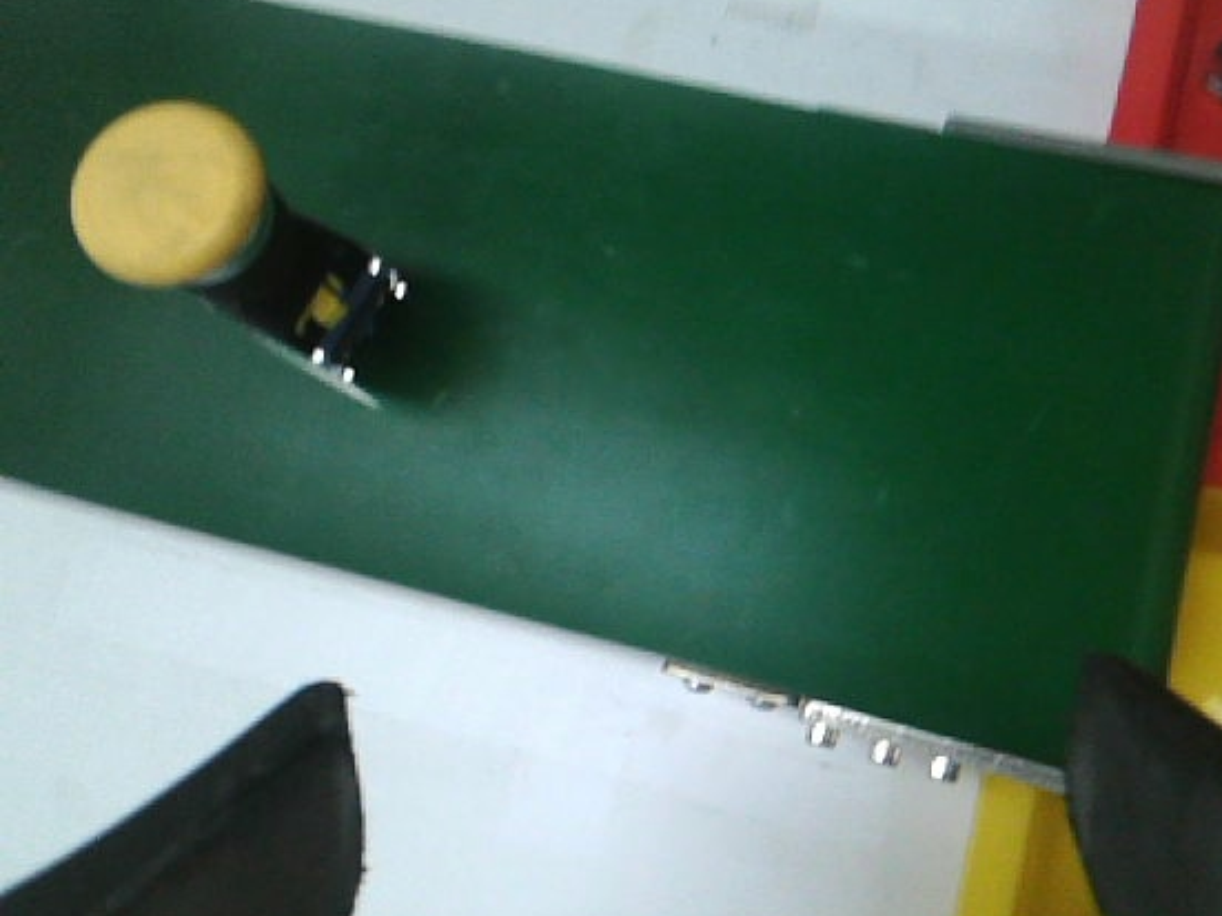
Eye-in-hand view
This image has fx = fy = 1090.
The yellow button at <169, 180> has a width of 3.5cm.
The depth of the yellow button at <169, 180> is 20.6cm.
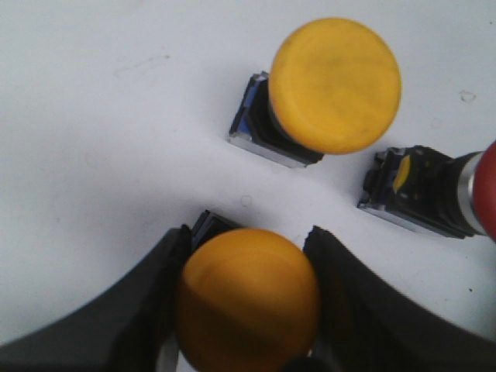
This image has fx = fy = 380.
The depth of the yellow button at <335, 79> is 10.4cm.
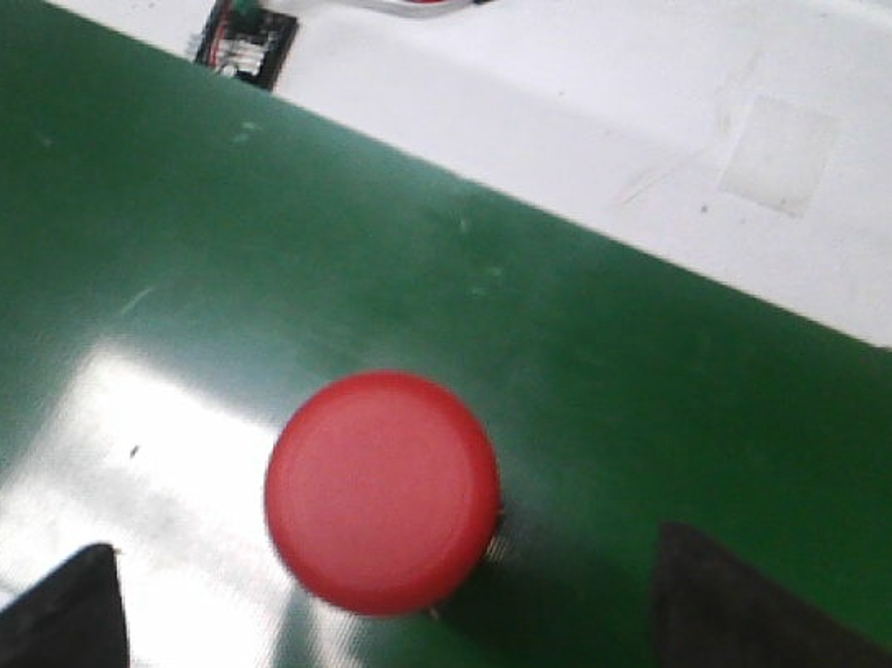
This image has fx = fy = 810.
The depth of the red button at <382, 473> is 11.2cm.
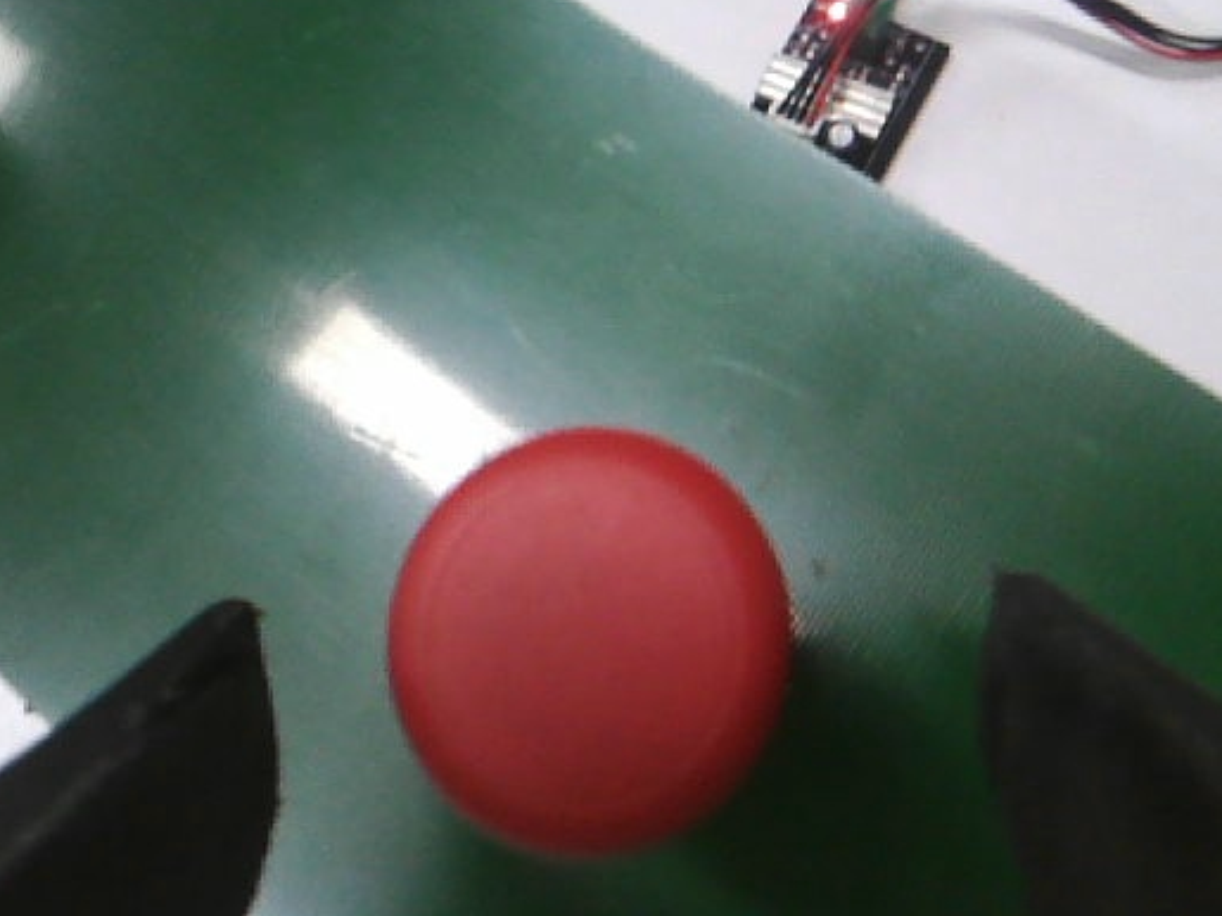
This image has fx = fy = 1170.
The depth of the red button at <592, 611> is 11.3cm.
